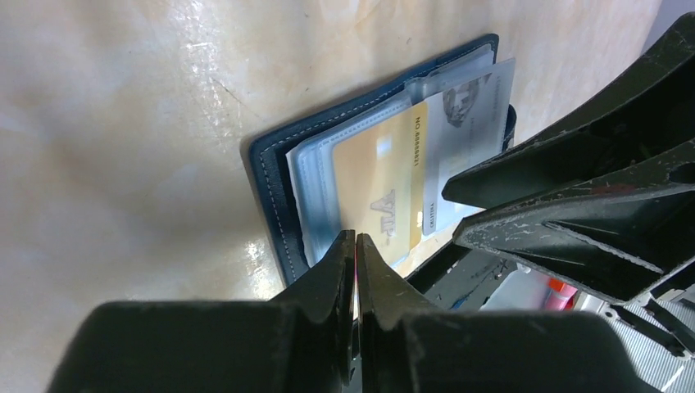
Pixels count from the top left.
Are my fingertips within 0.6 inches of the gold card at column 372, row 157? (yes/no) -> No
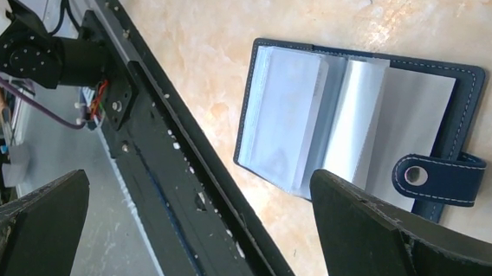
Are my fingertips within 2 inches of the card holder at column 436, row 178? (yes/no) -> No
